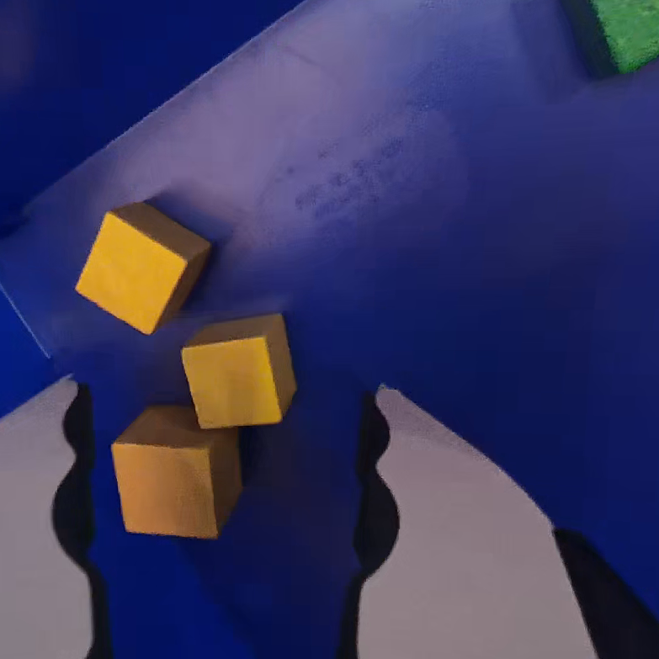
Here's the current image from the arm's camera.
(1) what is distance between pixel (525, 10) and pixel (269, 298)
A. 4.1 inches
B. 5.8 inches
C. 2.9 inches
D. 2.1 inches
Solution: C.
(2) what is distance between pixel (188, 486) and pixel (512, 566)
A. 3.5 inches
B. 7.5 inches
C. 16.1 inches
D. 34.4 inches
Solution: A.
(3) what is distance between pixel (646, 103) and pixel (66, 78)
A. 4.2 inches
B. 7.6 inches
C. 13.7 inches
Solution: A.
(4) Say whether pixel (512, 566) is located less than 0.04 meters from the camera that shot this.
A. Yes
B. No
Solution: B.
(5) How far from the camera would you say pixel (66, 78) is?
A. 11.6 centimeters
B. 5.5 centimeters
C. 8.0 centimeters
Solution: A.
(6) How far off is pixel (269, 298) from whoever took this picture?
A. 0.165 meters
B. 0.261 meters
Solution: A.
